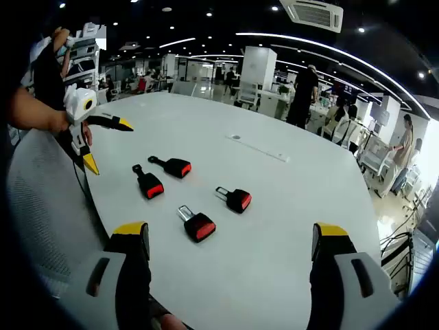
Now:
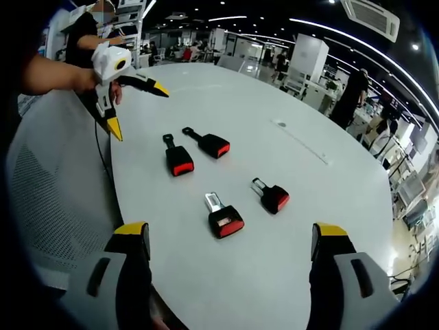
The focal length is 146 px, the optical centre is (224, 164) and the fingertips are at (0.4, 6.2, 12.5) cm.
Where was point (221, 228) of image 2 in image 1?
[197, 233]
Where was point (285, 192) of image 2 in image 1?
[245, 192]
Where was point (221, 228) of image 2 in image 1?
[197, 233]
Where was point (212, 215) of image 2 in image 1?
[186, 224]
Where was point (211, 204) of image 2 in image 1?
[184, 215]
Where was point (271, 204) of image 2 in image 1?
[236, 205]
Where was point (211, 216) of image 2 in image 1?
[186, 225]
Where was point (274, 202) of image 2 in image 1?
[238, 203]
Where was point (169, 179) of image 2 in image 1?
[144, 202]
